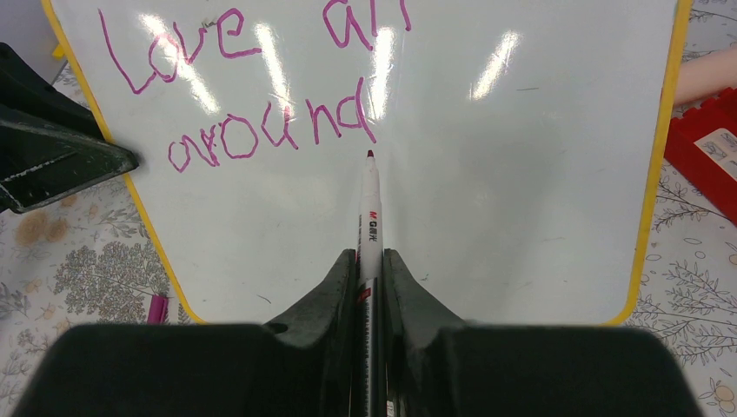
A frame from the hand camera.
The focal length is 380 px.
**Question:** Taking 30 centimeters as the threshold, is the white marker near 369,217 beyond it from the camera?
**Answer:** no

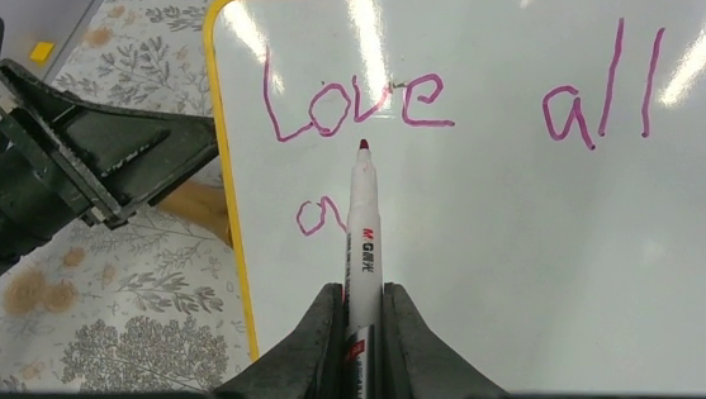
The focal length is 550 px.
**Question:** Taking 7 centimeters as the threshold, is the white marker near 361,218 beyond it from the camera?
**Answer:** yes

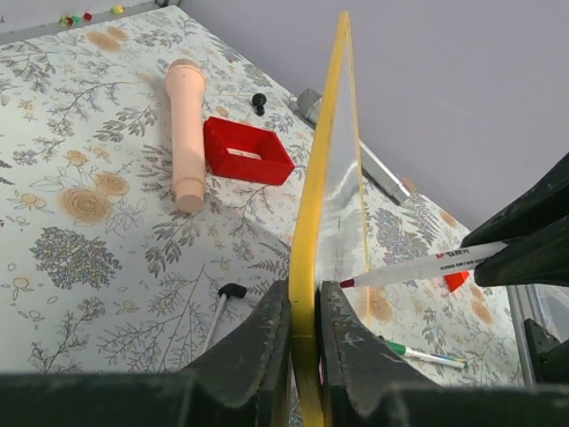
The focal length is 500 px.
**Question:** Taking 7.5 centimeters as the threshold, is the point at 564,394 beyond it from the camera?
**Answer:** no

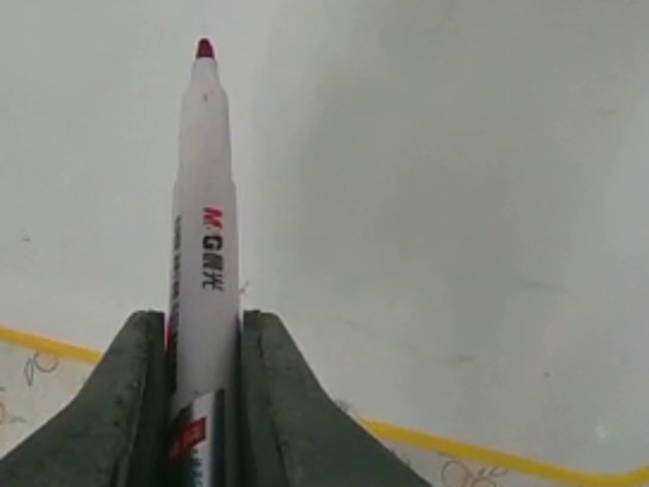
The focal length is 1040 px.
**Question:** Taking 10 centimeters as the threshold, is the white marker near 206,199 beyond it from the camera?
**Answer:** yes

